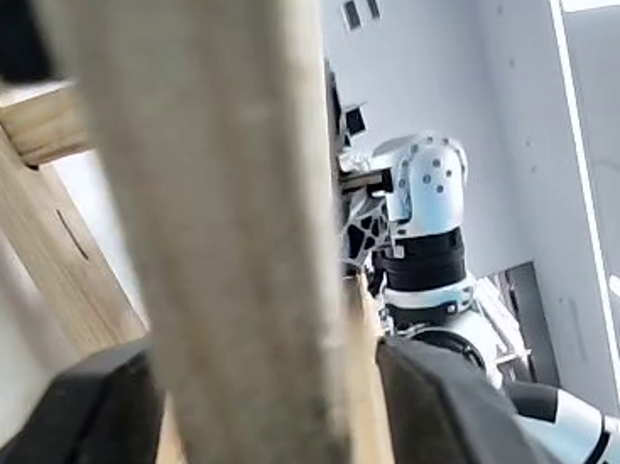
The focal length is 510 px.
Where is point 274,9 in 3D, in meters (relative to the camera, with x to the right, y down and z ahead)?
(-0.003, -0.019, 0.048)

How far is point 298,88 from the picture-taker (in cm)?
5.3

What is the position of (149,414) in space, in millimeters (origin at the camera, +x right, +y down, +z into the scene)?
(-27, 31, 82)

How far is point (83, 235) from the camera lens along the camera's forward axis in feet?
1.030

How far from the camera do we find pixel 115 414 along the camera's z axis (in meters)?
0.069

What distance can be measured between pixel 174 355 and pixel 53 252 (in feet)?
0.827

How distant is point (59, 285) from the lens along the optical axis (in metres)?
0.273

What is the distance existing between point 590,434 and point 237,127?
0.402m

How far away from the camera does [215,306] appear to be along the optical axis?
0.059 meters

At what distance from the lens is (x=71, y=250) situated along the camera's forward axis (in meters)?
0.295

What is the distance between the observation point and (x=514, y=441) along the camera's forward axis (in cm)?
6.4

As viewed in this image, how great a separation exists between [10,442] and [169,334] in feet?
0.082

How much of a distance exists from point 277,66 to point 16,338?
0.234 meters

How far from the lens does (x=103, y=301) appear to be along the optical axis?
1.003ft

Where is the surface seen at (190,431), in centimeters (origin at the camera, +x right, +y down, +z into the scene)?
(-1.6, 2.7, 6.5)

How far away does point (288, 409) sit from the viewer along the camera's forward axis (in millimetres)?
64

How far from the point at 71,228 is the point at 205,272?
0.921 feet
